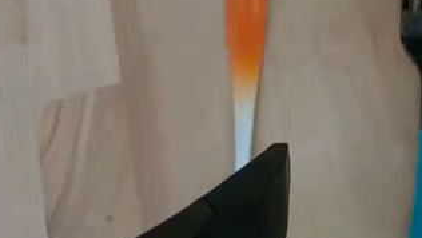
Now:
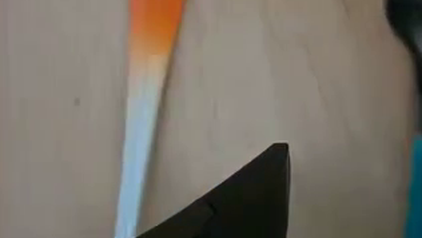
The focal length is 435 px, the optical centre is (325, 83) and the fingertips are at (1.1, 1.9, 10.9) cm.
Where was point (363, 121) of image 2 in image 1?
[386, 121]
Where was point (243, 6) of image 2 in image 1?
[304, 44]
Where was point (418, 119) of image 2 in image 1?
out of view
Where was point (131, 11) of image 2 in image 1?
[230, 52]
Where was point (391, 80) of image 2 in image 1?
[406, 92]
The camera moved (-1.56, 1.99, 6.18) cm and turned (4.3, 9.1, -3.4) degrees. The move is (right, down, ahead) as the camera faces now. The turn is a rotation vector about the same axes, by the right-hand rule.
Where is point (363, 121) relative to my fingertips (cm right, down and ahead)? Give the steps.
In image 1: (386, 121)
Lens distortion: small
Without the rotation = (386, 121) rotated by (-4.3, -9.1, 3.4) degrees = (313, 155)
Shift in x = 313 - 363 = -50 px
Pixels from centre = 313 - 325 = -12 px
Depth = (focal length * move right - pixels from centre * move ahead) / shift = (435 * (-1.56) - (-12) * 6.18) / (-50) = (-678.6 - (-74.16)) / (-50) = -604.44 / (-50) = 12.1 cm
Right of the camera = (x - centre x) * depth / focal length = (363 - 325) * 12.1 / 435 = 1.1 cm
Down from the camera = (y - centre y) * depth / focal length = (121 - 83) * 12.1 / 435 = 1.1 cm
From the fingertips = (right, down, depth) - fingertips = (1.1, 1.1, 12.1) - (1.1, 1.9, 10.9) = (0.0, -0.8, 1.2) cm
Between the fingers? maybe
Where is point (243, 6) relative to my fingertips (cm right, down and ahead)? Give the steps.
In image 1: (304, 44)
Lens distortion: small
Without the rotation = (304, 44) rotated by (-4.3, -9.1, 3.4) degrees = (235, 73)
Shift in y = 73 - 6 = 67 px
Pixels from centre = 73 - 83 = -10 px
Depth = (focal length * move down - pixels from centre * move ahead) / shift = (435 * 1.99 - (-10) * 6.18) / 67 = (865.65 - (-61.8)) / 67 = 927.45 / 67 = 13.8 cm
Right of the camera = (x - centre x) * depth / focal length = (243 - 325) * 13.8 / 435 = -2.6 cm
Down from the camera = (y - centre y) * depth / focal length = (6 - 83) * 13.8 / 435 = -2.4 cm
From the fingertips = (right, down, depth) - fingertips = (-2.6, -2.4, 13.8) - (1.1, 1.9, 10.9) = (-3.7, -4.3, 2.9) cm
Between the fingers? no
